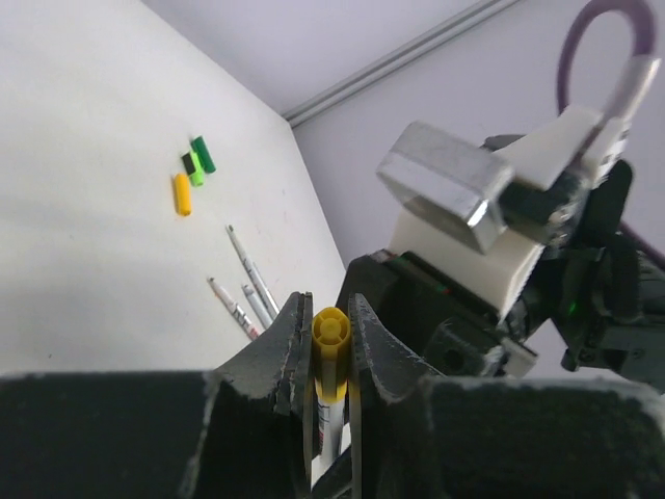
(1) Range to the point at (x=318, y=209)?
Solution: Estimated at 30.3 inches.
(2) Range to the point at (x=440, y=368)?
Solution: Estimated at 5.9 inches.
(3) Range to the point at (x=496, y=164)?
Solution: Estimated at 4.8 inches.
